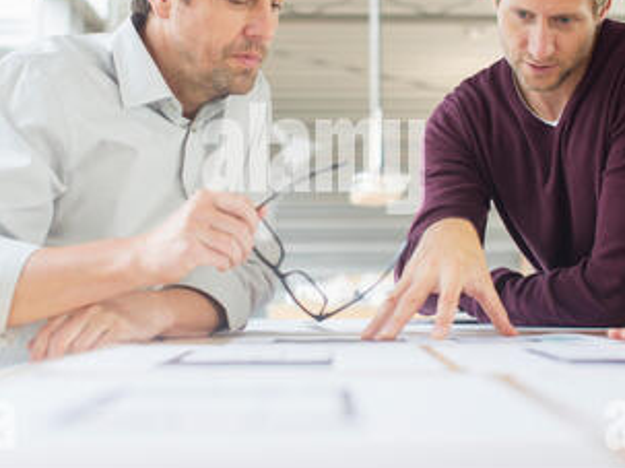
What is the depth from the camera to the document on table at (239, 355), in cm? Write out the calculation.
Edge pixels: (170, 358), (333, 357)
Real size parallel to the image plane ≈ 12.8 cm
Size in pixels = √((333 - 170)² + (358 - 357)²) = 163 px
Focal length ≈ 830 px
Depth = focal length × real size / size in pixels = 830 × 12.8 / 163 = 65.2 cm
